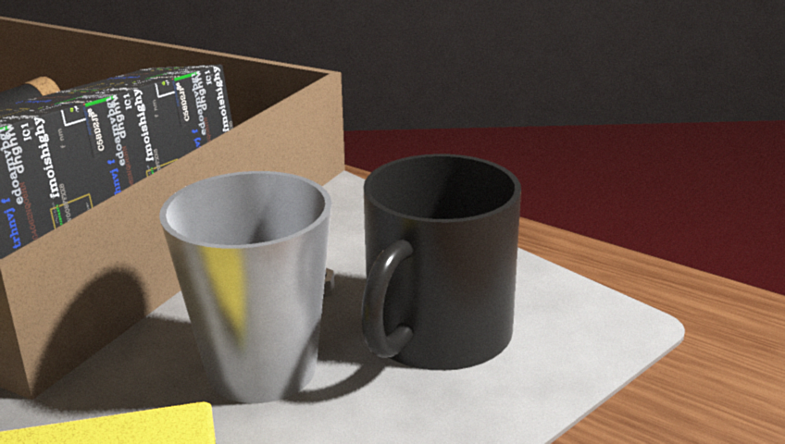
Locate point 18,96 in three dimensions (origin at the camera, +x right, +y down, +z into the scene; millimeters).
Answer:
(-282, -95, 708)

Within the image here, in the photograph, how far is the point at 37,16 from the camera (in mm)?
2807

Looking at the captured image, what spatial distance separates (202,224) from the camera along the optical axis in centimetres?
46.2

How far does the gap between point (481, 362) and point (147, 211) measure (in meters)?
0.195

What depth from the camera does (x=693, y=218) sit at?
2445 millimetres

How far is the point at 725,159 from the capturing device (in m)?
2.774

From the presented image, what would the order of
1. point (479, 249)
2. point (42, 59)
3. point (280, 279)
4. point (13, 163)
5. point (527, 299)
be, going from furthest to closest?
1. point (42, 59)
2. point (527, 299)
3. point (13, 163)
4. point (479, 249)
5. point (280, 279)

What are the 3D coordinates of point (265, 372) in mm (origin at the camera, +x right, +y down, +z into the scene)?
(-60, 71, 442)

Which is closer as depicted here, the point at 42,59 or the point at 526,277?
the point at 526,277

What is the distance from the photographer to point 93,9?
2.803 metres

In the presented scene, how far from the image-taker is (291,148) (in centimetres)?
61.9

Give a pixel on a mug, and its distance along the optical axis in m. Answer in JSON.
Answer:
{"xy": [440, 260], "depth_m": 0.444}

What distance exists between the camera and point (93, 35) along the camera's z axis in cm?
74.6

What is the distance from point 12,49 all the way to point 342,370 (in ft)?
1.620

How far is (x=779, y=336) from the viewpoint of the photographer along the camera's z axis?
50.2 cm

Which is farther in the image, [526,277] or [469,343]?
[526,277]

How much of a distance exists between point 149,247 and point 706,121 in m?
2.794

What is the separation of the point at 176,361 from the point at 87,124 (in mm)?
148
